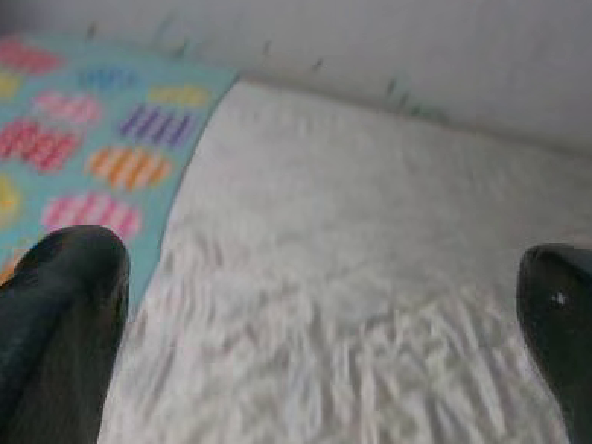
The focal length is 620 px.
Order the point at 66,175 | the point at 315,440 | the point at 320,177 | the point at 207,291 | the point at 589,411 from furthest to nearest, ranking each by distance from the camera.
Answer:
the point at 320,177 → the point at 66,175 → the point at 207,291 → the point at 315,440 → the point at 589,411

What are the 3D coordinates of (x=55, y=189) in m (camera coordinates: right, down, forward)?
(-0.328, -0.044, 0.839)

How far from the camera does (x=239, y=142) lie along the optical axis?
3.634ft

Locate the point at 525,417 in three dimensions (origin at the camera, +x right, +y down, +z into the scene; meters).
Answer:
(0.240, 0.205, 0.649)

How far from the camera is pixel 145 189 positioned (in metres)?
0.89

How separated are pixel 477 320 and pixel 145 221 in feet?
1.47

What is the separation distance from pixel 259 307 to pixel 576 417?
64.0 cm

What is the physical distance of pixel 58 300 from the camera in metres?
0.07

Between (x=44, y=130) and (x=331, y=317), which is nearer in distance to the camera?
(x=331, y=317)

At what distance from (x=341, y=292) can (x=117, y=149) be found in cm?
44.2

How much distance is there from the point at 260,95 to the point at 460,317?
74.2cm

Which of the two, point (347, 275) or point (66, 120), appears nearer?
point (347, 275)

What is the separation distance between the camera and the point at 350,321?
0.73 metres

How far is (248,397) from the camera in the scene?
59.3 cm

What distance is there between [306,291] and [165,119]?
509 millimetres

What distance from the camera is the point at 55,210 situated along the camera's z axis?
79.7 centimetres

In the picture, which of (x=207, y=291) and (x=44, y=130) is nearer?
(x=207, y=291)

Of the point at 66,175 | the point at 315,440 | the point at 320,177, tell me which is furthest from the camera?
the point at 320,177

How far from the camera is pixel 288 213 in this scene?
92.2cm

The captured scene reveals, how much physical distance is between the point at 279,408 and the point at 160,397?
112 mm

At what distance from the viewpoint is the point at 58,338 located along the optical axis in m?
0.07

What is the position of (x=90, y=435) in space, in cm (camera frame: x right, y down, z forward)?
(-2.8, 3.0, 8.4)

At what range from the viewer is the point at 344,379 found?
641mm
